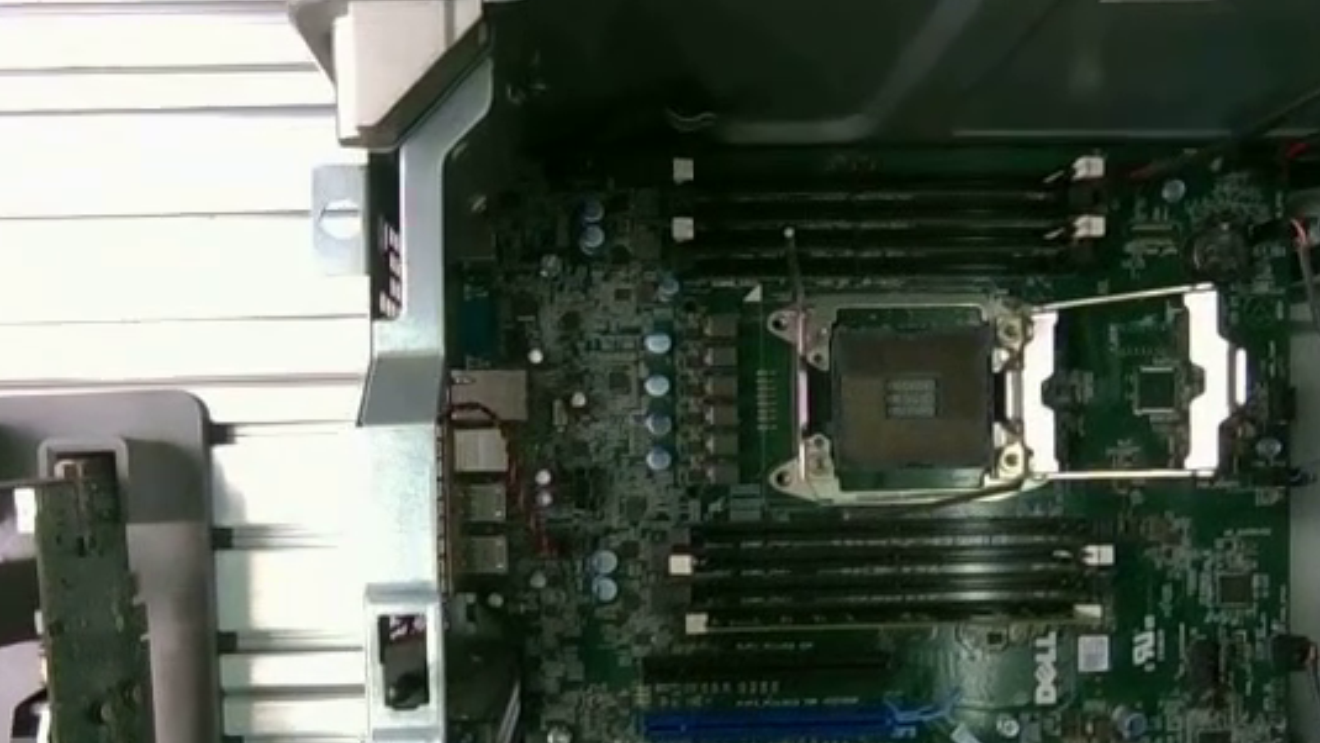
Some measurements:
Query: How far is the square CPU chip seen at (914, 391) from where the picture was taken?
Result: 351 mm
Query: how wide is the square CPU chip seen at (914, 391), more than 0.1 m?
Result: nope
